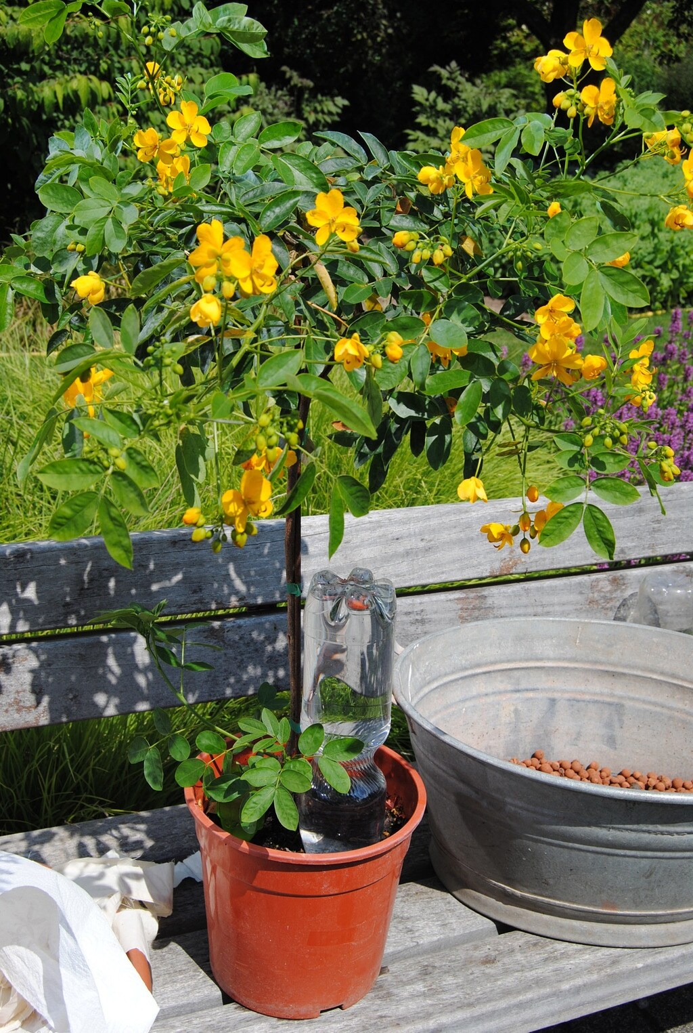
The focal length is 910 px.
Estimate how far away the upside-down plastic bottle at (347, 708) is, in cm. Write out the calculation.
Edge pixels: (354, 568), (345, 851)
Real size ≈ 36.2 cm
Size in the image = √((354 − 345)² + (851 − 568)²) = 283 px
Depth = focal length × real size / size in the image = 910 × 36.2 / 283 = 116.4 cm
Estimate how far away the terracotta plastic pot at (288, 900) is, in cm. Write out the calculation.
Edge pixels: (395, 752), (242, 1005)
Real size ≈ 35.9 cm
Size in the image = √((395 − 242)² + (1005 − 752)²) = 296 px
Depth = focal length × real size / size in the image = 910 × 35.9 / 296 = 110.4 cm
